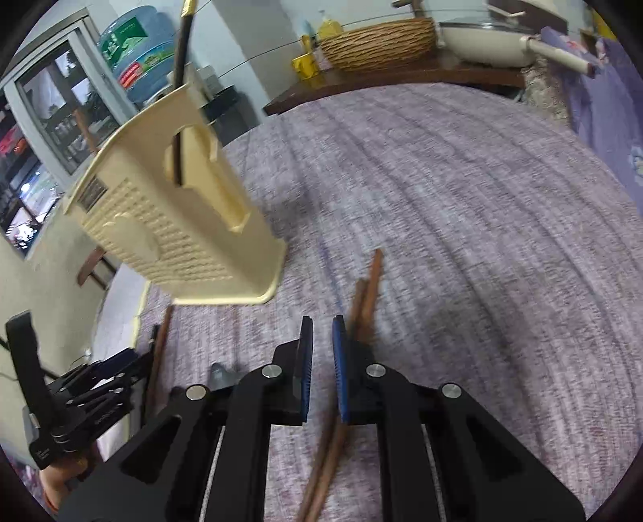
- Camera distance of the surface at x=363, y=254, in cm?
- 17.8cm
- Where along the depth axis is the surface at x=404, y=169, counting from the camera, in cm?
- 21.9cm
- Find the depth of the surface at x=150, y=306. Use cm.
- 24.6cm
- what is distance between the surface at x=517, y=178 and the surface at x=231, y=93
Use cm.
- 84.2cm
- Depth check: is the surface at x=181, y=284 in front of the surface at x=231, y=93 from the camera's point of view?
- yep
